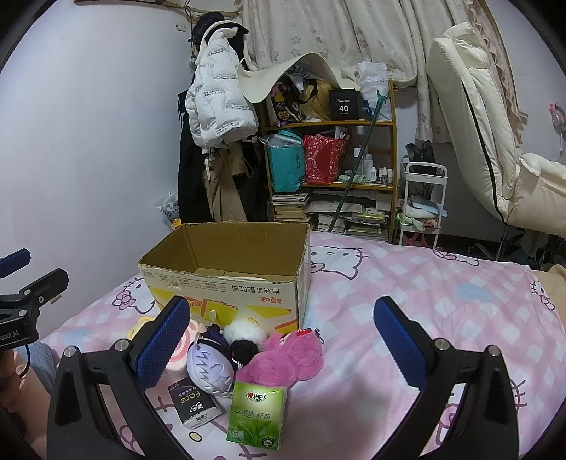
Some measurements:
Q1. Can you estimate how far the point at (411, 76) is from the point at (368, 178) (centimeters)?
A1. ~66 cm

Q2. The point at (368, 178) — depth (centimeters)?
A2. ~105 cm

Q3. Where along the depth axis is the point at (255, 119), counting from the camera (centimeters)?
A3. ~91 cm

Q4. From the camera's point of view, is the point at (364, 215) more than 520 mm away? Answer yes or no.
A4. Yes

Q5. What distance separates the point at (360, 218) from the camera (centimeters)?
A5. ~111 cm

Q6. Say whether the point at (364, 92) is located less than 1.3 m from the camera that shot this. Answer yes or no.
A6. Yes

